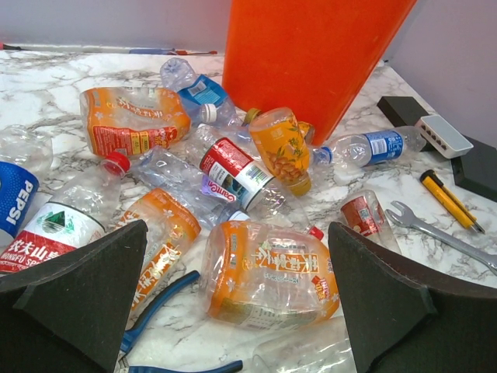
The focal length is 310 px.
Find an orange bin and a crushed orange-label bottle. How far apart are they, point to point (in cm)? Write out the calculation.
Orange bin: at (311, 54), depth ≈ 45.4 cm
Crushed orange-label bottle: at (272, 272), depth ≈ 32.6 cm
Difference in the image plane ≈ 29.8 cm
Depth difference = 45.4 − 32.6 = 12.8 cm
Distance = √(difference in the image plane² + depth difference²) = √(29.8² + 12.8²) = 32.4 cm
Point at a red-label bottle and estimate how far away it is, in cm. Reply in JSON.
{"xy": [369, 218], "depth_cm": 41.9}
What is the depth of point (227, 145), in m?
0.43
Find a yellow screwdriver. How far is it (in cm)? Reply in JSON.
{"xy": [446, 198], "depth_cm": 54.8}
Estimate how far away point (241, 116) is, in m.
0.57
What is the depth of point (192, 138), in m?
0.46
